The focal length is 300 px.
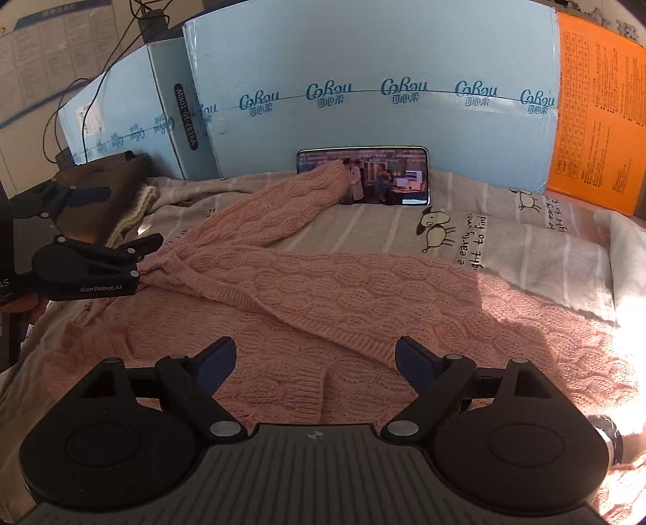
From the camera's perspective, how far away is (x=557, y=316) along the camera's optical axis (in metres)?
0.173

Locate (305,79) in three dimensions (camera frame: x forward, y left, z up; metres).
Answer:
(0.306, 0.008, 0.224)

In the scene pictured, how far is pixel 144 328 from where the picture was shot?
0.237 meters

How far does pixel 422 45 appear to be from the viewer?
25.2 centimetres

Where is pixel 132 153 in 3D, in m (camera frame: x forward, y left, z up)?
(0.437, 0.318, 0.204)

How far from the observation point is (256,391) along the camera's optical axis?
179 millimetres

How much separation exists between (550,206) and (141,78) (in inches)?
24.53

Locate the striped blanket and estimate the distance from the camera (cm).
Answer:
[504, 238], 24.2 cm

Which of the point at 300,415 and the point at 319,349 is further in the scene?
the point at 319,349

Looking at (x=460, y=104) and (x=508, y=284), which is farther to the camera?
(x=460, y=104)

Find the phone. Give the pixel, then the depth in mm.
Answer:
(387, 177), 346 mm

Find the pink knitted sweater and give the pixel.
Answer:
[323,299]

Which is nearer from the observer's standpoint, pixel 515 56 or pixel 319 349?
pixel 319 349

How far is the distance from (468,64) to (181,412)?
0.390m

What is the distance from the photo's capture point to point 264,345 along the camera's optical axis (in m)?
0.208

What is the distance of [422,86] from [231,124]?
0.246 metres

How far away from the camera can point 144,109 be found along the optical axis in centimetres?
38.7

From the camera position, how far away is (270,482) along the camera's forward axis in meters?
0.040

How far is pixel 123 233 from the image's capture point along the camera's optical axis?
372mm

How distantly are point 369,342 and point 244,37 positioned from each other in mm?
358
